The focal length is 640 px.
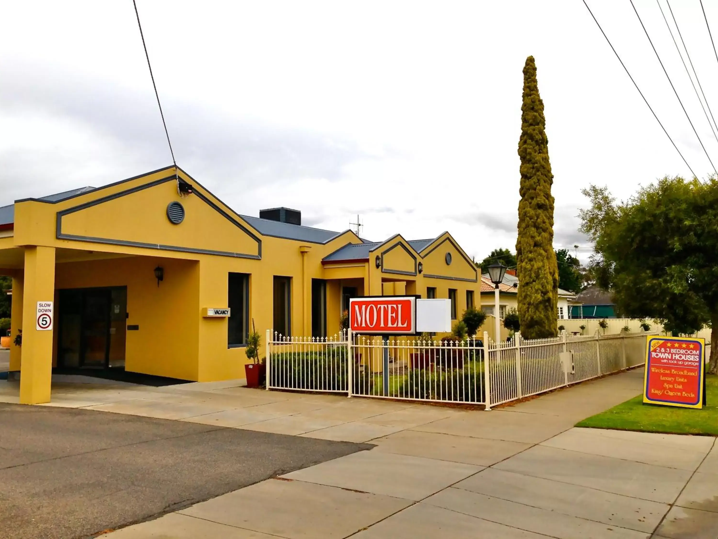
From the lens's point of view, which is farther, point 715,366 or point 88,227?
point 715,366

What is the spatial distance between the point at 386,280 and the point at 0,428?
13.1 meters

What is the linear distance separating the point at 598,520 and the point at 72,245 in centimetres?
1098

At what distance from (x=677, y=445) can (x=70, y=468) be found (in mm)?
7773

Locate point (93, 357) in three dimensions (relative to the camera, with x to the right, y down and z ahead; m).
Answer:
(-7.56, 2.50, 18.19)

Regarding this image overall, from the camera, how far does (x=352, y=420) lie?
1055cm

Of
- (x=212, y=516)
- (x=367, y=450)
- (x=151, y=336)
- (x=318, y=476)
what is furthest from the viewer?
(x=151, y=336)

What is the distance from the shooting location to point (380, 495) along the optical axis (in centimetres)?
621

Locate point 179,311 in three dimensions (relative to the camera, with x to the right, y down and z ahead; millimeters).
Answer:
(-4503, 1042, 16065)

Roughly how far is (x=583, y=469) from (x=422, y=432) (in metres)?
2.73

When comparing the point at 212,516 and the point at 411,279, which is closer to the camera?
the point at 212,516

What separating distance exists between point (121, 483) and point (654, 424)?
792 centimetres

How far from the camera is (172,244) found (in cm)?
1504

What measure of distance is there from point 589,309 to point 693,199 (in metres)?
39.1

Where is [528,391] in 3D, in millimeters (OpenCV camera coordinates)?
(3523, 2520, 13264)

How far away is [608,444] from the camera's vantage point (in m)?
8.76

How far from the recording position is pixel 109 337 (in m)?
17.8

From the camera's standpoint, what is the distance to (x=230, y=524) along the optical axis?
5.35 m

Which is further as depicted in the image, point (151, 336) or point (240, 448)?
point (151, 336)

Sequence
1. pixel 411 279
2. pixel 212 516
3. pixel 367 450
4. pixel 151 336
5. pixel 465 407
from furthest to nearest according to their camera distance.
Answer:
pixel 411 279
pixel 151 336
pixel 465 407
pixel 367 450
pixel 212 516

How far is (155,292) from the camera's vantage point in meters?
16.6

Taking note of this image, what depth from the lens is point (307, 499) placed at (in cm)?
607

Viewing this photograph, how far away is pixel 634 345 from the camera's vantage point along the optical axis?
71.1 ft
